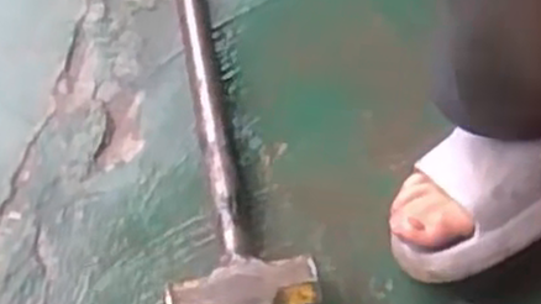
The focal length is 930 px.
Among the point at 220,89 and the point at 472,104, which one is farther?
the point at 220,89

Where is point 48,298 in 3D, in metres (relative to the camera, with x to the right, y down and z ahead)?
(-0.170, 0.113, 0.744)

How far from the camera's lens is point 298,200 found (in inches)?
30.96

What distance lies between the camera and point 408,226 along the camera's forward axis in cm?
68.8

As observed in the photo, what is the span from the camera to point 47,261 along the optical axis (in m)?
0.758

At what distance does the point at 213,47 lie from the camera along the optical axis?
2.813ft

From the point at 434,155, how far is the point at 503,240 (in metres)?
0.089

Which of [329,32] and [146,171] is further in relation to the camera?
[329,32]

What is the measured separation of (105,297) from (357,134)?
0.831 feet

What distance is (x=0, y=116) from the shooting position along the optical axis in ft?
2.704

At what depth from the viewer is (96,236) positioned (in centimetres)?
76.7

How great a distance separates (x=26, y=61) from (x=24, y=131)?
0.250 feet

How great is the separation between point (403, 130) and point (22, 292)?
1.122 feet

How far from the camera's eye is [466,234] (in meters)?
0.676

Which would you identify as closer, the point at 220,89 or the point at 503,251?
the point at 503,251

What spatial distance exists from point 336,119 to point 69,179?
23.3 cm

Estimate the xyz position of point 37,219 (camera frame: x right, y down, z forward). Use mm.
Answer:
(-186, 54, 774)

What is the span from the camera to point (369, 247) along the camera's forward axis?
75.0 cm

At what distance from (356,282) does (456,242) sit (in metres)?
0.097

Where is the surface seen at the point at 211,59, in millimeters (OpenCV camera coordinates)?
(-53, -83, 849)

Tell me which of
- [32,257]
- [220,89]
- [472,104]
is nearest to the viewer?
[472,104]

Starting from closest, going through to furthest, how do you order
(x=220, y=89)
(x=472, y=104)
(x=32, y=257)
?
1. (x=472, y=104)
2. (x=32, y=257)
3. (x=220, y=89)

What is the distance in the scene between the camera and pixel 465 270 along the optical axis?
678mm
